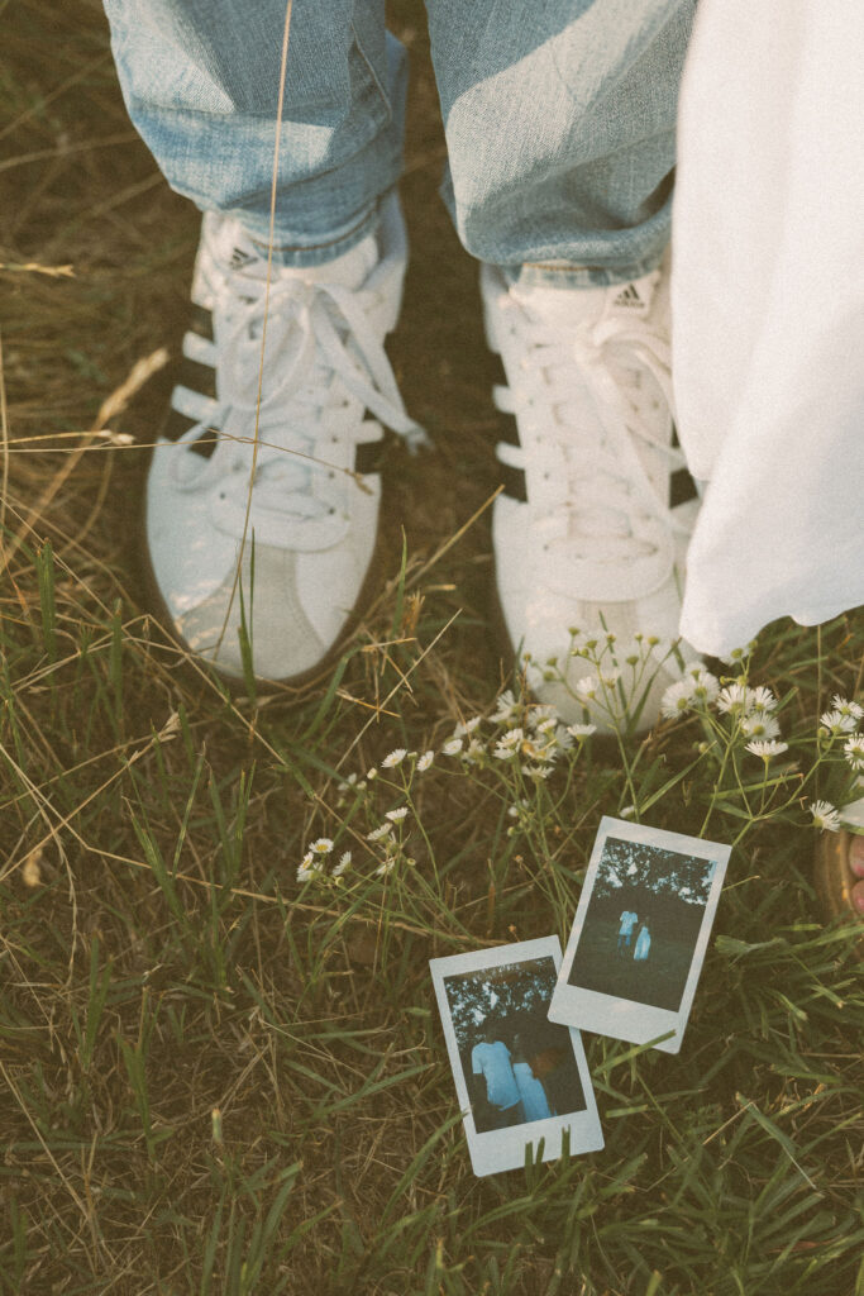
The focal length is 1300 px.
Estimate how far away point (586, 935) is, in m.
0.524
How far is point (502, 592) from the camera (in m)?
0.578
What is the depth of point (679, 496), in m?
0.577
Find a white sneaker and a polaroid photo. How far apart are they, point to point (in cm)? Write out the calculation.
White sneaker: at (275, 448), depth ≈ 56.0 cm
Polaroid photo: at (515, 1058), depth ≈ 51.7 cm
Offset across the image ≈ 26.8 cm
Depth offset = 56.0 − 51.7 = 4.3 cm
Distance = √(offset across the image² + depth offset²) = √(26.8² + 4.3²) = 27.1 cm
